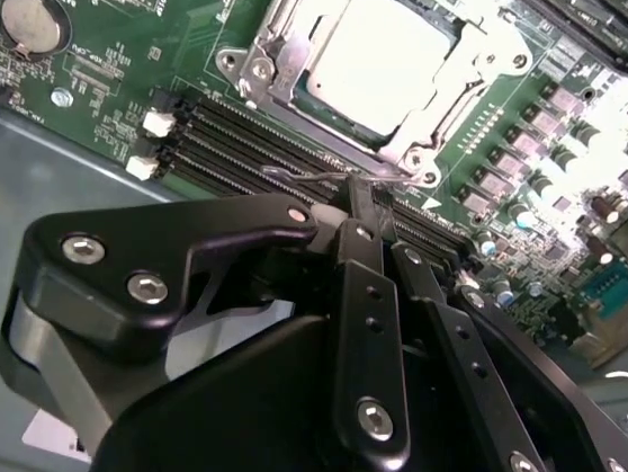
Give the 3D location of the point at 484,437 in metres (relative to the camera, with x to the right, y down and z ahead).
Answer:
(0.027, 0.032, 0.069)

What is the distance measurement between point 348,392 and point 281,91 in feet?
0.417

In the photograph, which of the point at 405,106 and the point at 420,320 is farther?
the point at 405,106

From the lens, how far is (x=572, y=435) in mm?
84

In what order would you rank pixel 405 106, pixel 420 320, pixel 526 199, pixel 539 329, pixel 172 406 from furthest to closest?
pixel 539 329 → pixel 526 199 → pixel 405 106 → pixel 420 320 → pixel 172 406

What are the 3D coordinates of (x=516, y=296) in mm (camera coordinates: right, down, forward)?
(103, 31, 222)

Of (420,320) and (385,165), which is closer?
(420,320)

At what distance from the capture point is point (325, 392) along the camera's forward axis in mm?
68

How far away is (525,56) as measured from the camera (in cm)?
16.1

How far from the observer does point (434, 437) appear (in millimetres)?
74

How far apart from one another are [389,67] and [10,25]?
0.137 metres

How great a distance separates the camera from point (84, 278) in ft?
0.223

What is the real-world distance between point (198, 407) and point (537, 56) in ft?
0.548

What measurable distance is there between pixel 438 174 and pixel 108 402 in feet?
0.513

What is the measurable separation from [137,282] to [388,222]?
0.085m

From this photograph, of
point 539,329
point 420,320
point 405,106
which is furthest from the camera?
point 539,329

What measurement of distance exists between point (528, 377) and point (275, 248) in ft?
0.210

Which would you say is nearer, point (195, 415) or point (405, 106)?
point (195, 415)

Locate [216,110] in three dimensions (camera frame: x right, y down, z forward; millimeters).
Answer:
(-38, -49, 176)

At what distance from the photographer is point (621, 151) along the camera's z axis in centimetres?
17.9

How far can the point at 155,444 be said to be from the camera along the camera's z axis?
0.056 m

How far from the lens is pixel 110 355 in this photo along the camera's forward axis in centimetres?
7.0

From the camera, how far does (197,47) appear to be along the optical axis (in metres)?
0.166
